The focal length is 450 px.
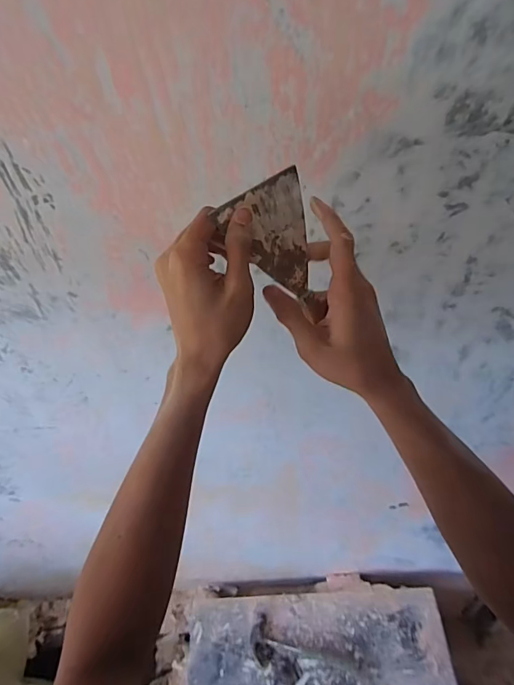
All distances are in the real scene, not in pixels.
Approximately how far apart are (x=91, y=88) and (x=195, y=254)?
28.4 centimetres

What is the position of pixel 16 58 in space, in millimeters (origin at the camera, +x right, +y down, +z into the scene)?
(-241, -286, 435)

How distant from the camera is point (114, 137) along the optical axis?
1.634ft

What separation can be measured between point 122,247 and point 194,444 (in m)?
0.339

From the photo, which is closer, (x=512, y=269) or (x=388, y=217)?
(x=388, y=217)

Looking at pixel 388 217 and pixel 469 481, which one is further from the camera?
pixel 388 217

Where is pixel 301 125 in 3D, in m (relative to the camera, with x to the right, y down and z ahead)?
(0.050, -0.245, 0.493)

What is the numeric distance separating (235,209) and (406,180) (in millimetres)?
301

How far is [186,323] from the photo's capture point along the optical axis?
0.326m

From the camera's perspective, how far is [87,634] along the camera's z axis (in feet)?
1.084

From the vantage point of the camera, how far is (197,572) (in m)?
1.518

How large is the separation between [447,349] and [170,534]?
559mm

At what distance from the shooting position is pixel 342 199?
55.7cm

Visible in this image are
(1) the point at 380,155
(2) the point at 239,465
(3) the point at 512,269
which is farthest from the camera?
(2) the point at 239,465

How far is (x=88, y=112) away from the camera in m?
0.479

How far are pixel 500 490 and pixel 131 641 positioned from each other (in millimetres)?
319

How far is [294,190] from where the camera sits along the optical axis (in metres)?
0.368

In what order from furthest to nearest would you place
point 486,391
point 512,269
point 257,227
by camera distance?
1. point 486,391
2. point 512,269
3. point 257,227

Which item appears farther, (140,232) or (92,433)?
(92,433)

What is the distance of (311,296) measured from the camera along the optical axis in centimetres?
38.2

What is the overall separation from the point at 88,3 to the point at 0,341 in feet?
1.700

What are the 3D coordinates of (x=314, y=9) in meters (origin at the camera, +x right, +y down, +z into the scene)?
(0.056, -0.322, 0.419)

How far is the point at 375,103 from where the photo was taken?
478 millimetres
